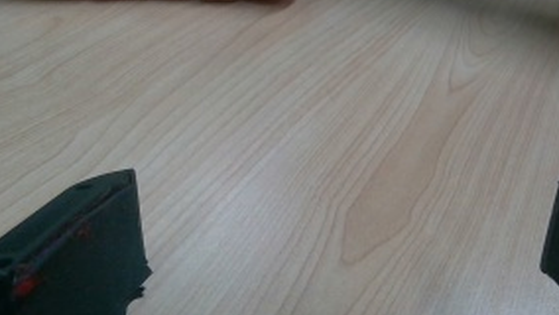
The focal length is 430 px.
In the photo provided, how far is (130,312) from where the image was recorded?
0.448 feet

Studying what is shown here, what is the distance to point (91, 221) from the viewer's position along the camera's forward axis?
73 mm

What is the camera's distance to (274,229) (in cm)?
16.1

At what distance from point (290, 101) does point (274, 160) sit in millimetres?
43

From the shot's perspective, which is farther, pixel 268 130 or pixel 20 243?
pixel 268 130

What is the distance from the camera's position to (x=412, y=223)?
165 millimetres

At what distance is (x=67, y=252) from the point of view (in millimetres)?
67

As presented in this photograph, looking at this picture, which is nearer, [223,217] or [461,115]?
[223,217]

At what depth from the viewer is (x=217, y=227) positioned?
16.1 cm

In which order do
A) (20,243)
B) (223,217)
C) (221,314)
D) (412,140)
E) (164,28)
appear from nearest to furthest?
1. (20,243)
2. (221,314)
3. (223,217)
4. (412,140)
5. (164,28)

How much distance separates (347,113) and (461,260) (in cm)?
9.1

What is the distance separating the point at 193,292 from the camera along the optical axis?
0.467ft

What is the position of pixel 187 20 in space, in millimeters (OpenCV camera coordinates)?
(-56, -84, 272)

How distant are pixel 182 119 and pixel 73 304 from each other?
0.470ft

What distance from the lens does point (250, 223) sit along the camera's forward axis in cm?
16.3

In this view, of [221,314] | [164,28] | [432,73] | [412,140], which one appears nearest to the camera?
[221,314]

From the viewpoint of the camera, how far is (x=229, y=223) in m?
0.16

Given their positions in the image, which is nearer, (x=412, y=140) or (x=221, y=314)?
(x=221, y=314)

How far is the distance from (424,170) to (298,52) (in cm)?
10.7

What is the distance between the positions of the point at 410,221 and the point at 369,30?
0.15 m

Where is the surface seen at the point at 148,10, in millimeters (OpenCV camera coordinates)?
(-82, -93, 279)

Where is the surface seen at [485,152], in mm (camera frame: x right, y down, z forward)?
(97, -2, 195)

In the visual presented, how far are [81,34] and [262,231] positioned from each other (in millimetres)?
175
